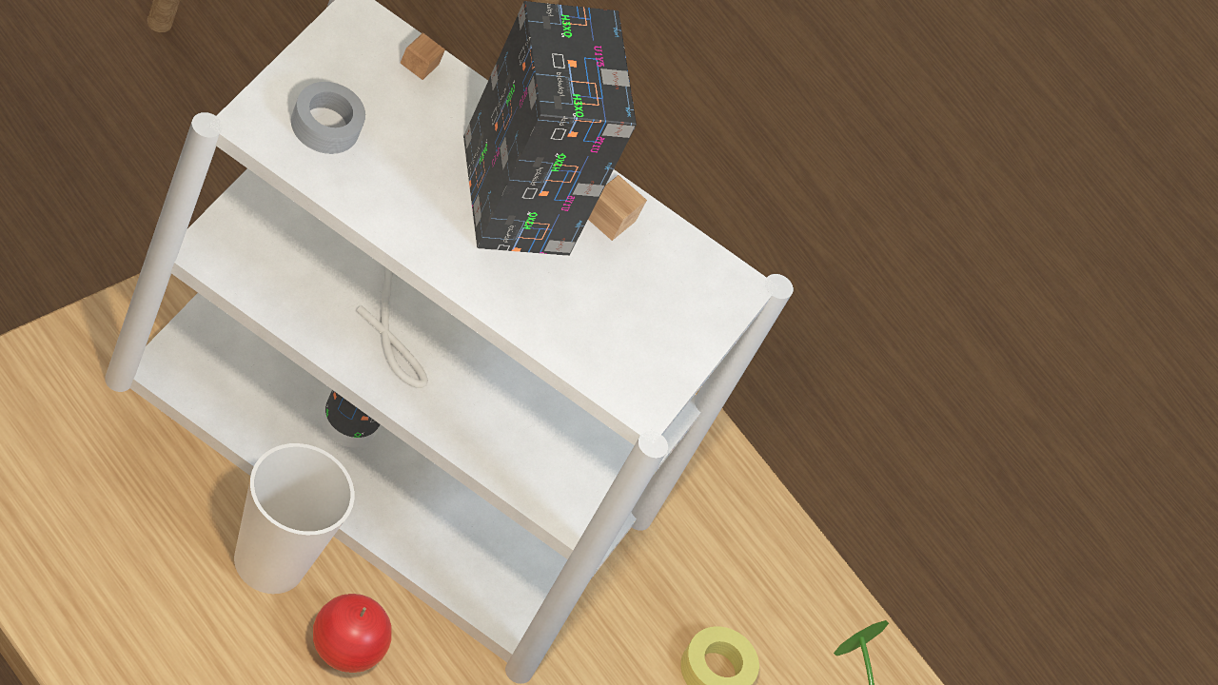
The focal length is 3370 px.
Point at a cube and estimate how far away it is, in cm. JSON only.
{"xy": [617, 207], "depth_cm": 241.4}
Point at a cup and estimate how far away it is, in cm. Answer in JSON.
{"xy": [290, 515], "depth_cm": 258.3}
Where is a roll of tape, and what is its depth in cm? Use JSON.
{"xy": [724, 647], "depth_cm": 265.9}
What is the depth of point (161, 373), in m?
2.638
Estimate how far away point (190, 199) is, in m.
2.433
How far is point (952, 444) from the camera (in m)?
3.748
